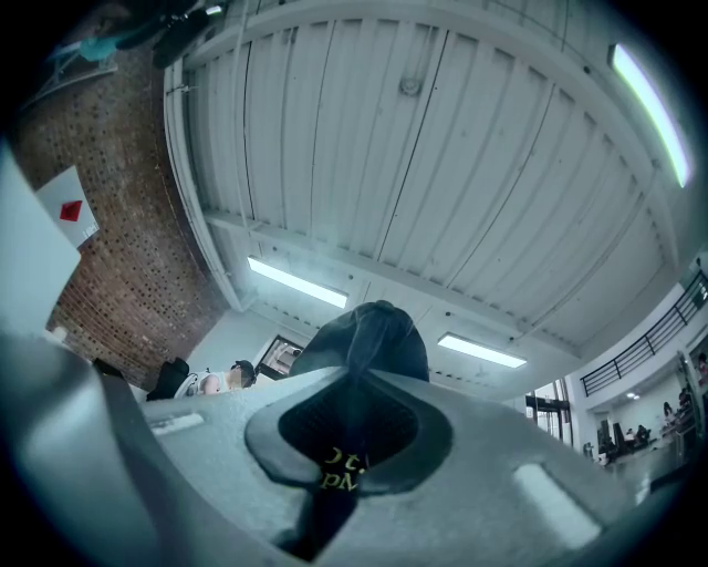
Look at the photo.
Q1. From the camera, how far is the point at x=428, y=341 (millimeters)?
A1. It's roughly 2193 millimeters from the lens.

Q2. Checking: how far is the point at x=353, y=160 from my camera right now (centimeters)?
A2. The depth is 106.7 centimeters.

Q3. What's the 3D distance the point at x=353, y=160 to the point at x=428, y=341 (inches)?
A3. approx 90.2 inches

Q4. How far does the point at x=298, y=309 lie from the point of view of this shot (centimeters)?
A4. Approximately 277.4 centimeters.

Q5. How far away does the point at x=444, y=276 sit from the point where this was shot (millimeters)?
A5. Depth: 1456 millimeters.

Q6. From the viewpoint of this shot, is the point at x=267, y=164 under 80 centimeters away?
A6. no

